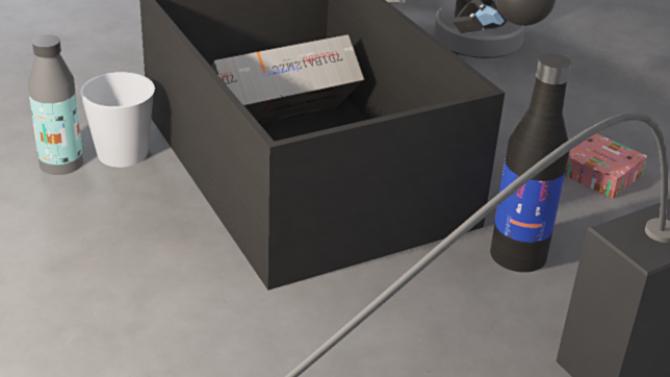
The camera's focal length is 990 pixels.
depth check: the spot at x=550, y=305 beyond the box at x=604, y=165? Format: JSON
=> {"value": false}
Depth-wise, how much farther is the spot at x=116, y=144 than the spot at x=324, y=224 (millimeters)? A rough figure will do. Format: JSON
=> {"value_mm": 156}
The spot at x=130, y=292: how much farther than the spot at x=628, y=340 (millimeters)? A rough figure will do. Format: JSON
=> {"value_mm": 149}
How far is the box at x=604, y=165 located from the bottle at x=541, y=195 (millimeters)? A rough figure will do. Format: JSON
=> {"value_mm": 216}
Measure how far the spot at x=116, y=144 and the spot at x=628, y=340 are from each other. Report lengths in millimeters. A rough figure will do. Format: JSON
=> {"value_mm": 609}
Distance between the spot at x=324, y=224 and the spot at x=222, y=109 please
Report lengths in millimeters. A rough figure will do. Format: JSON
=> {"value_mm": 155}
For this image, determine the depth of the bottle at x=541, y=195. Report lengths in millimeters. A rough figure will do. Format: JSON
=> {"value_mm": 985}
